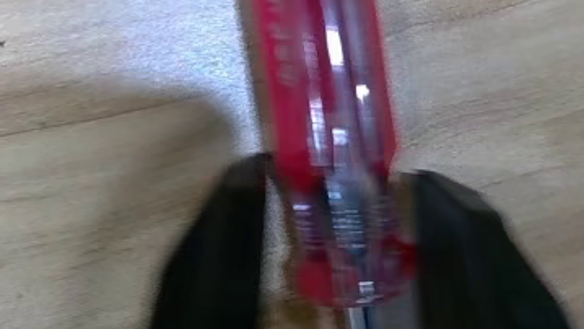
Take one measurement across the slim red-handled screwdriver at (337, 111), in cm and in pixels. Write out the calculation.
Physical size ≈ 2.0 cm
Endpoints: (274, 121), (390, 103)
Size in the image = √((390 − 274)² + (121 − 103)²) = 117 px
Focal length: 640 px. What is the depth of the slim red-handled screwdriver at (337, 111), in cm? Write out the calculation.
Depth = focal length × physical size ÷ size in the image = 640 × 2.0 ÷ 117 = 10.9 cm
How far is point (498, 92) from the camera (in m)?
0.129
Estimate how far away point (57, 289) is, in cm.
11.5
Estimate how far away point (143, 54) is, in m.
0.118
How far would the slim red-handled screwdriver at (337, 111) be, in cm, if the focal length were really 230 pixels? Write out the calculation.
Depth = focal length × physical size ÷ size in the image = 230 × 2.0 ÷ 117 = 3.9 cm
